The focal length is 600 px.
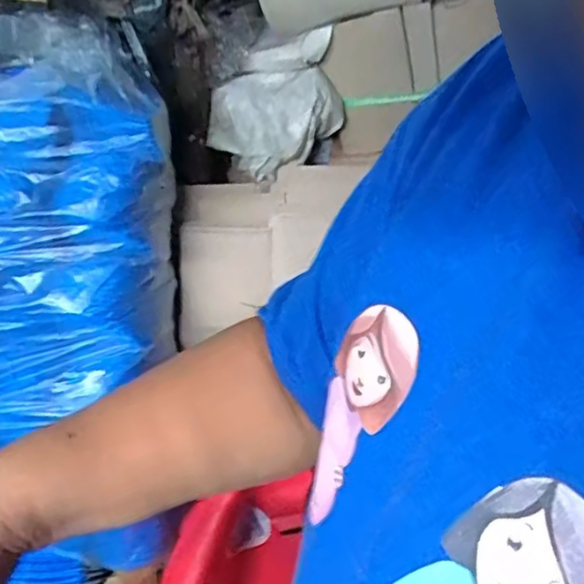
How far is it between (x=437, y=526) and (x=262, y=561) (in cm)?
56.2

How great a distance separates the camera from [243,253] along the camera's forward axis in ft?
2.293

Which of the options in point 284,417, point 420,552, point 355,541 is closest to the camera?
point 420,552

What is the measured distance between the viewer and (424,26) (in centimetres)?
66.2

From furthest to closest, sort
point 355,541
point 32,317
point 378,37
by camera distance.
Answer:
point 378,37, point 32,317, point 355,541

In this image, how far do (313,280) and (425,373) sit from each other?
11.9 cm

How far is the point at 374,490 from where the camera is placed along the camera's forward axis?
21.0cm

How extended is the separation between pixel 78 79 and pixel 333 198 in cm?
32.9

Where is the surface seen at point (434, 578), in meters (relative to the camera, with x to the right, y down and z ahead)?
(0.043, 0.086, 0.180)

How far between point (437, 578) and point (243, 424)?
0.596 feet

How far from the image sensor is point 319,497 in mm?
239

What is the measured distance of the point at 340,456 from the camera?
0.234 metres

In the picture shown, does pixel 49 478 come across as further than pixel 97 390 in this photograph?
No

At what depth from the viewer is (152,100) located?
540 mm

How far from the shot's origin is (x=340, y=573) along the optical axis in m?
0.209

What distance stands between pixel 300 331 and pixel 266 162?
16.87 inches

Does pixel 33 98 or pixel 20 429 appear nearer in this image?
pixel 33 98

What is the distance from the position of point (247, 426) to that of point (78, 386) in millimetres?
298

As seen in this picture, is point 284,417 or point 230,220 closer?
point 284,417

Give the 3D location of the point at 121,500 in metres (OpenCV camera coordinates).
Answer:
(-0.090, 0.110, 0.319)

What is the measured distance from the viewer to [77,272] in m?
0.556

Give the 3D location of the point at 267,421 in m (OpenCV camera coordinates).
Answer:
(-0.014, 0.076, 0.352)

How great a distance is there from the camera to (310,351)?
31.8cm
